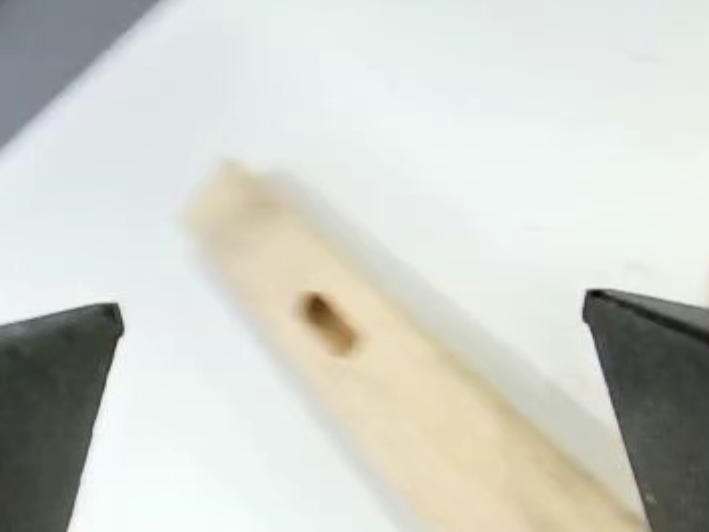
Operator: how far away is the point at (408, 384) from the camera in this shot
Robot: 8.1 inches
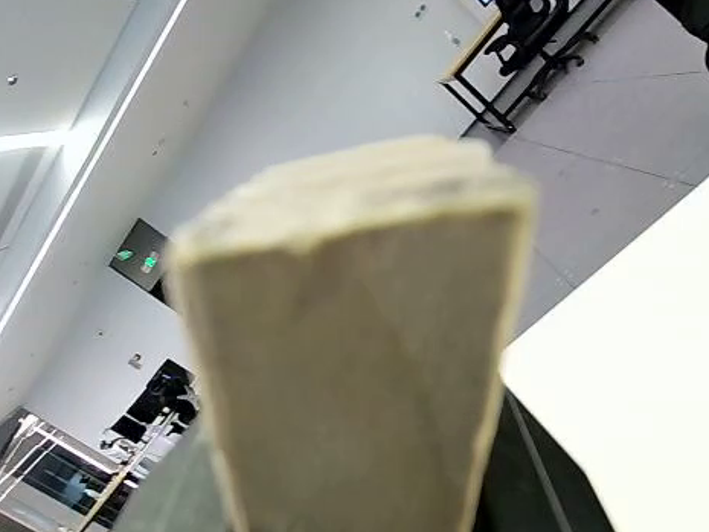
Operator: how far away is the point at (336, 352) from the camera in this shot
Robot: 1.9 inches
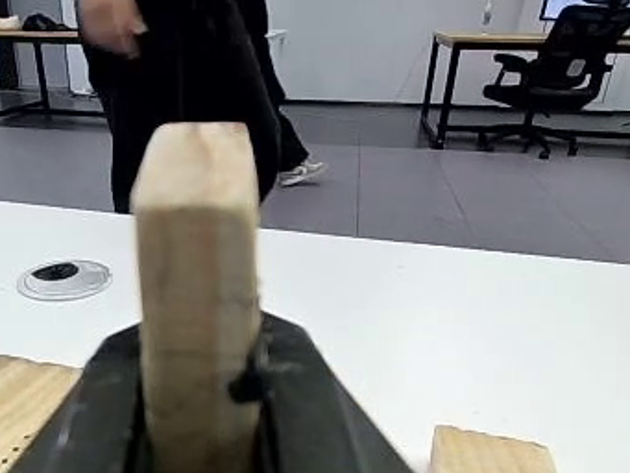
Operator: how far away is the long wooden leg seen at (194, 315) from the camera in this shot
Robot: 2.4 inches
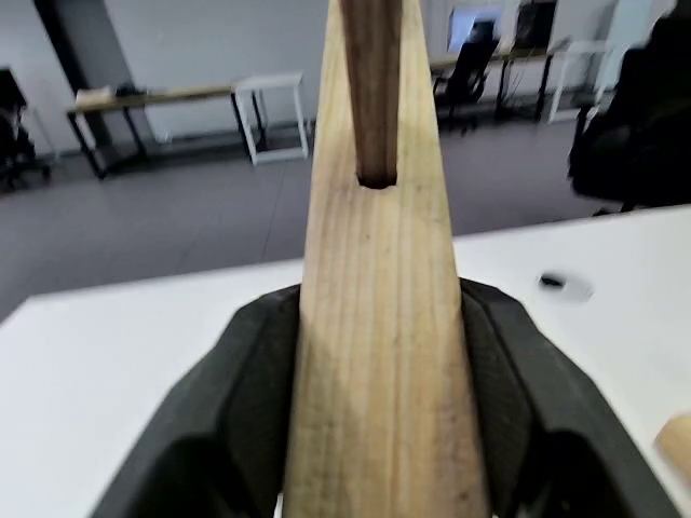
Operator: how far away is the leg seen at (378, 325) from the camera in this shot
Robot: 3.1 inches
